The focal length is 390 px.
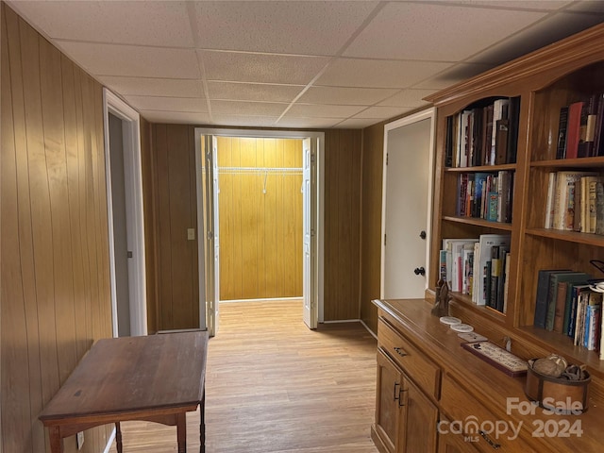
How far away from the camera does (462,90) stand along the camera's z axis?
1992 millimetres

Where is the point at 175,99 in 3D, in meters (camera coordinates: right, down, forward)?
(-0.89, -0.89, 2.77)

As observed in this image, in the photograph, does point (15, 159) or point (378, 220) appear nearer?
point (15, 159)

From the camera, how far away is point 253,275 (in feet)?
17.7

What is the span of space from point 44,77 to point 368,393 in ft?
9.28

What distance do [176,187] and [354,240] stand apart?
201 centimetres

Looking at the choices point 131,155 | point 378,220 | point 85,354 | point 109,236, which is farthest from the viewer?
point 378,220

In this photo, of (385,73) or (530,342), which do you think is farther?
(385,73)

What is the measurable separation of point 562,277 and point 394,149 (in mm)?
2146

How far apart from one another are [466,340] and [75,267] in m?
1.87

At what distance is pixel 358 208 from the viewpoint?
4438 millimetres

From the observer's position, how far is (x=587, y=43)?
1312mm

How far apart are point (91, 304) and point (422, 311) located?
1799 mm

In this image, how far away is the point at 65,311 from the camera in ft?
5.87

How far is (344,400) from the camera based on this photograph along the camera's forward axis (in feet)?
9.57

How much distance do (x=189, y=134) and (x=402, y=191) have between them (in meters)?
2.18

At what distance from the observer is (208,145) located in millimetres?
3971

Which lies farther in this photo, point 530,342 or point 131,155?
point 131,155

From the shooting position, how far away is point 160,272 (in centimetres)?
408

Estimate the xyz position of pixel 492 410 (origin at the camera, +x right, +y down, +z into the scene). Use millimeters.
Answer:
(655, 633, 1359)

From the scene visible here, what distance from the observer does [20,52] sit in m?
1.43

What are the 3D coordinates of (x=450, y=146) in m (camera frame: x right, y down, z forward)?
(0.84, -0.45, 2.22)

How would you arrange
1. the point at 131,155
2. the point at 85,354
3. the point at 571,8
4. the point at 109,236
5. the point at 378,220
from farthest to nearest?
the point at 378,220, the point at 131,155, the point at 109,236, the point at 85,354, the point at 571,8
